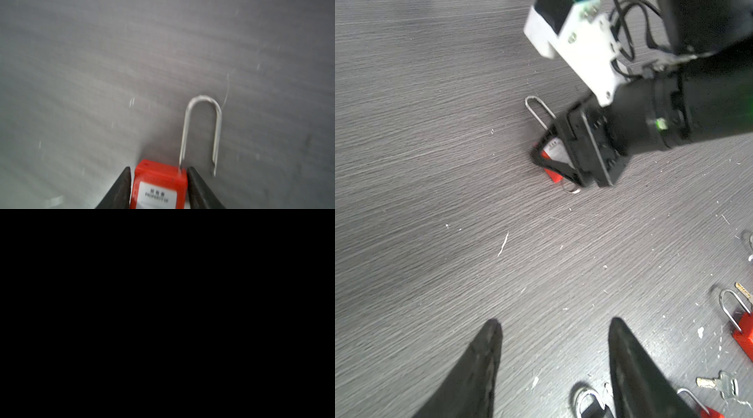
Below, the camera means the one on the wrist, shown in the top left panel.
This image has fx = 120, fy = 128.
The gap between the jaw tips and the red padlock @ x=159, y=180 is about 1.6 cm.
